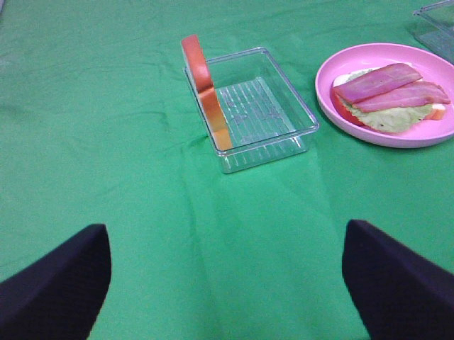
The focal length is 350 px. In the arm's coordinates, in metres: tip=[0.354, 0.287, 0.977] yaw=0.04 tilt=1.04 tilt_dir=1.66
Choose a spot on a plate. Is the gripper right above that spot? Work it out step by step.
Plate: at (428, 132)
Going straight down, the gripper lands: below the image
Error right in the image ≈ 0.254 m
Error up in the image ≈ 0.263 m
Image right, in the arm's axes = (cos(yaw), sin(yaw)) = (cos(0.04), sin(0.04)) = (0.999, 0.040)
Image up, in the arm's axes = (-sin(yaw), cos(yaw)) = (-0.040, 0.999)
Move = error right · image right + error up · image up = 0.254 · (0.999, 0.040) + 0.263 · (-0.040, 0.999) = (0.243, 0.273) m
New position = tip + move = (0.354, 0.287) + (0.243, 0.273) = (0.597, 0.560) m
Distance to move = √(0.243² + 0.273²) = 0.365 m
Lined up (within 0.02 m)? 0.365 ≥ 0.02, so no
